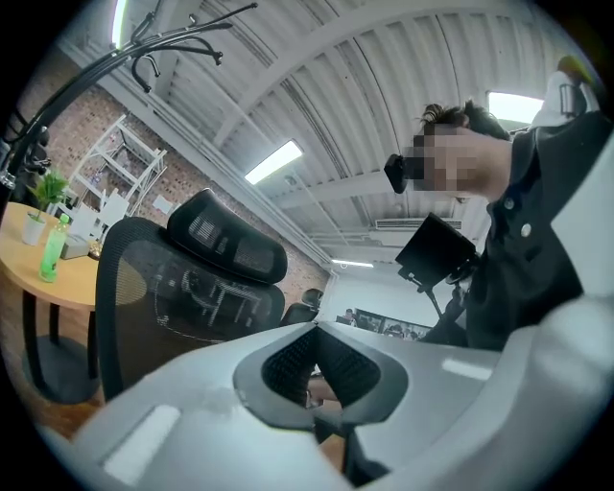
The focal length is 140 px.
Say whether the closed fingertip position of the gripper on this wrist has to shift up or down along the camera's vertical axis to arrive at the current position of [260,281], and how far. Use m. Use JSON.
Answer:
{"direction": "down", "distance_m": 0.052}

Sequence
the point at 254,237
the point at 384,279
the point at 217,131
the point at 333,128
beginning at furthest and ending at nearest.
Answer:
the point at 384,279 → the point at 217,131 → the point at 333,128 → the point at 254,237

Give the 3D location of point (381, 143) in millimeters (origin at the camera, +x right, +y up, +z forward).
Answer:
(850, 1247, 1399)

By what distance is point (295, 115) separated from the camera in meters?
1.440

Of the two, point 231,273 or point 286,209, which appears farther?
point 286,209

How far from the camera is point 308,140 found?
1727mm

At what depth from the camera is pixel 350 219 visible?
2888 millimetres

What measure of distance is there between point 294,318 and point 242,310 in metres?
1.007

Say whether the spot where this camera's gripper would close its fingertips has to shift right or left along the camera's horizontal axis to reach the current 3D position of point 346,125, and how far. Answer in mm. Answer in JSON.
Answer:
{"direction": "right", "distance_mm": 425}

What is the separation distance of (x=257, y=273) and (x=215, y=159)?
267.0 cm

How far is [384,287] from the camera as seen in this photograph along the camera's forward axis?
3.687 metres

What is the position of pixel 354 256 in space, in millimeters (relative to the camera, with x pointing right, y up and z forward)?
(1320, -251, 4163)

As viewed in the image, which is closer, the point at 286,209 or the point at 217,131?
the point at 217,131

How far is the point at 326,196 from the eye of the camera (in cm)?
226.6

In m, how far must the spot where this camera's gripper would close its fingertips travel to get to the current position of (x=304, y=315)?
1.306

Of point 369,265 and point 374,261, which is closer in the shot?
point 369,265

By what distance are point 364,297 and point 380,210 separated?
2.632 metres

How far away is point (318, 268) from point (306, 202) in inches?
106.68

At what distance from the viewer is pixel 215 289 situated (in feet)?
1.024

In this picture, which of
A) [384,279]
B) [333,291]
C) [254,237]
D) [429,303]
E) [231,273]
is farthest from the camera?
[333,291]

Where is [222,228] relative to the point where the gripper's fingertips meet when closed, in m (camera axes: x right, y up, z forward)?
(-0.220, 0.100, 0.209)

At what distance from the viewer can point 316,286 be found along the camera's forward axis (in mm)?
4810

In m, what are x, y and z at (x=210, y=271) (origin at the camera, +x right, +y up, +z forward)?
(-0.237, -0.057, 0.305)

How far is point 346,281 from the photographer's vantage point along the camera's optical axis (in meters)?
4.434

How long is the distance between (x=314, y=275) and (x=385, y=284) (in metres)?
2.190

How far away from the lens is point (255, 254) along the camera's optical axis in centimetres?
41.0

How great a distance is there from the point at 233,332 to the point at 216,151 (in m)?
2.748
